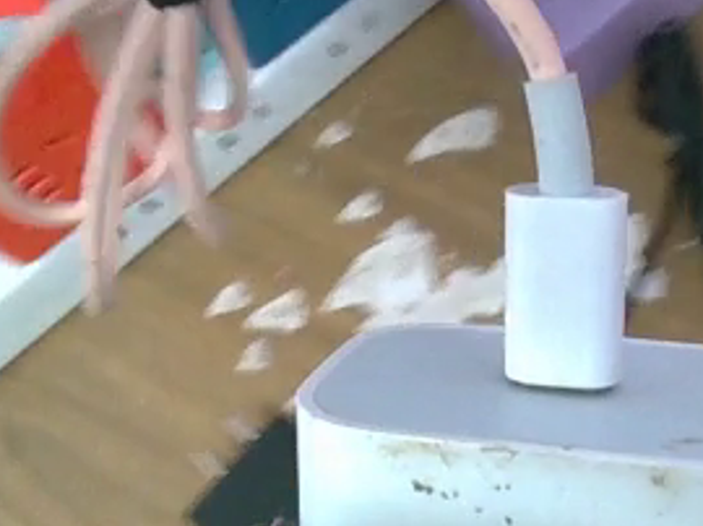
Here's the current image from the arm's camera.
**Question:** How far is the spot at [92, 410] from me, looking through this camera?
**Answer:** 31.4 cm

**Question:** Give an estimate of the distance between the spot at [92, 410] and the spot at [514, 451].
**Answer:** 25.2 cm

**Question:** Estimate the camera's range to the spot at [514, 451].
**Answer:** 7.9 cm

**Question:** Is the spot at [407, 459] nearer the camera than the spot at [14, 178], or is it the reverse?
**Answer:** the spot at [407, 459]

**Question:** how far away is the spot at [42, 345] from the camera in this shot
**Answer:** 32.9 cm

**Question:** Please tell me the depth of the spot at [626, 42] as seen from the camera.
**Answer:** 27.5 cm

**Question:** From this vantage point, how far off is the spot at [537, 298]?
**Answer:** 8.7 cm

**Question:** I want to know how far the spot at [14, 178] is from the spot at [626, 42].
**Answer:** 16.4 cm

